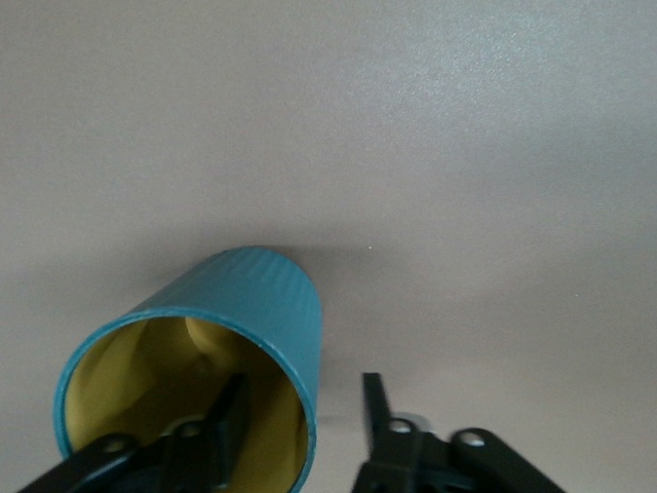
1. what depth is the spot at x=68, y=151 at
roughly 200 millimetres
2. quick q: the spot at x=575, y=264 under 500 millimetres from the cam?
yes
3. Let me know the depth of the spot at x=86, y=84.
roughly 193 millimetres
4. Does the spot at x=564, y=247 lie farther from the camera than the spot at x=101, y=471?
yes
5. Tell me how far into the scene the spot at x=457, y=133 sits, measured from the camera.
roughly 193 millimetres
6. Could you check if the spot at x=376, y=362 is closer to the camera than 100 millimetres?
no
